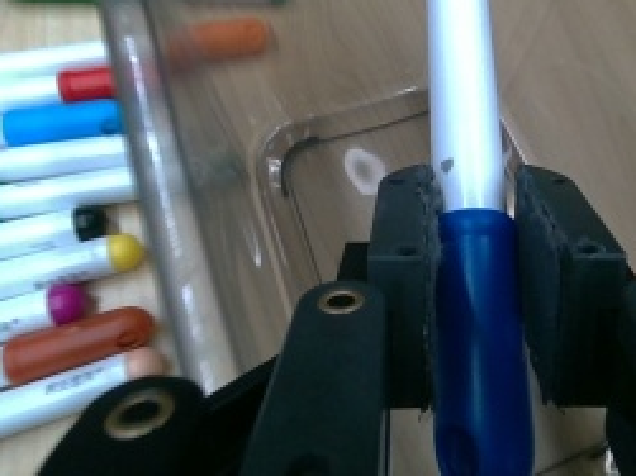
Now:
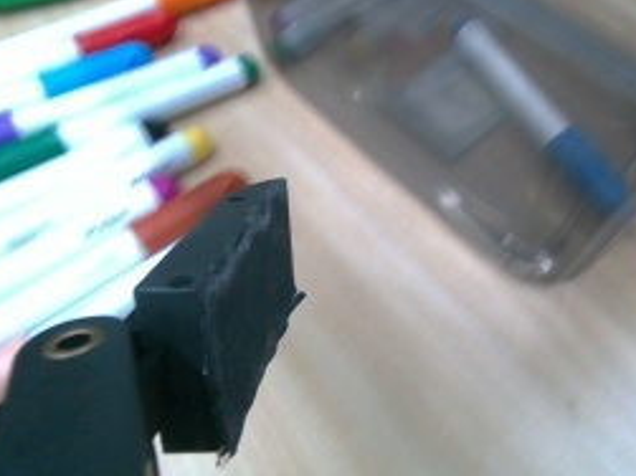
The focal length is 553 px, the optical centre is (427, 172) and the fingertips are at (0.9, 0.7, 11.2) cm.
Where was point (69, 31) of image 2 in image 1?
[60, 65]
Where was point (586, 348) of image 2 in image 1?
out of view
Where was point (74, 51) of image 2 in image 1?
[56, 94]
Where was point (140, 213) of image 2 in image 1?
[26, 330]
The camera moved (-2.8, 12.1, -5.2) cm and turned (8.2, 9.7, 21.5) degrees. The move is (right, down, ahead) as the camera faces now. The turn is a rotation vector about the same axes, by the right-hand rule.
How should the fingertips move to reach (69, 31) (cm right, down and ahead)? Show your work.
Match in image 1: (60, 65)
Lens distortion: small
Without the rotation = (60, 65) rotated by (-8.2, -9.7, -21.5) degrees = (-93, 315)
Shift in y = 315 − 31 = 284 px
Pixels from centre = 315 − 172 = 143 px
Depth = (focal length × move down − pixels from centre × move ahead) / shift = (553 × 12.1 − 143 × (-5.2)) / 284 = (6691.3 − (-743.6)) / 284 = 7434.9 / 284 = 26.2 cm
Right of the camera = (x − centre x) × depth / focal length = (69 − 427) × 26.2 / 553 = -17.0 cm
Down from the camera = (y − centre y) × depth / focal length = (31 − 172) × 26.2 / 553 = -6.7 cm
Offset = (right, down, depth) − fingertips = (-17.0, -6.7, 26.2) − (0.9, 0.7, 11.2) = (-17.9, -7.4, 15.0) cm
Between the fingers? no
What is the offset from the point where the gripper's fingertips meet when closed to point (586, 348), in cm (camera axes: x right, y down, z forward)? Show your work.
Match in image 1: out of view, so can't triangulate
Estimated depth ≈ 21.2 cm
Right of the camera = (x − centre x) × depth / focal length = (586 − 427) × 21.2 / 553 = 6.1 cm
Down from the camera = (y − centre y) × depth / focal length = (348 − 172) × 21.2 / 553 = 6.7 cm
Offset = (right, down, depth) − fingertips = (6.1, 6.7, 21.2) − (0.9, 0.7, 11.2) = (5.2, 6.0, 10.0) cm
Between the fingers? no
